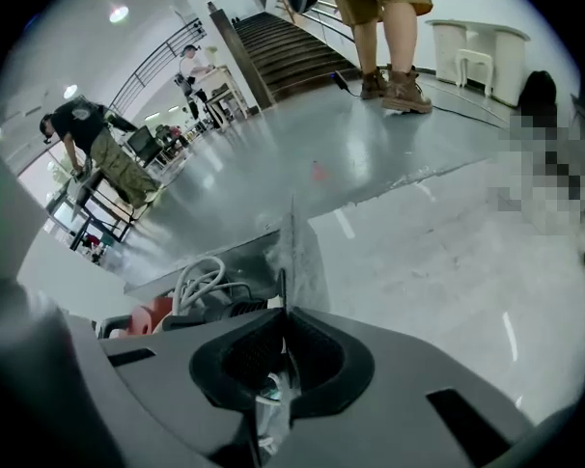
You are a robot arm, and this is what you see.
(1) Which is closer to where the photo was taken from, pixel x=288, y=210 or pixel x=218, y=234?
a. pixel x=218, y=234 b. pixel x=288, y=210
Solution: b
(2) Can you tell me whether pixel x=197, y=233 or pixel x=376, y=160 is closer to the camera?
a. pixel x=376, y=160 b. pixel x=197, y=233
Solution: a
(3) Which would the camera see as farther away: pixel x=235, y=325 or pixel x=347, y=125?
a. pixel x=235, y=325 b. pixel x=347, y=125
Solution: b
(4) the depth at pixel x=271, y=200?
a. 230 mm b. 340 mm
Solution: b
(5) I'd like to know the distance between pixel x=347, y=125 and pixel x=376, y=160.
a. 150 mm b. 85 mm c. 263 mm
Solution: c
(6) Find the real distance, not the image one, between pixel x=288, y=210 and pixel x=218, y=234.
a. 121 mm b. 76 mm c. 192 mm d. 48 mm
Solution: c
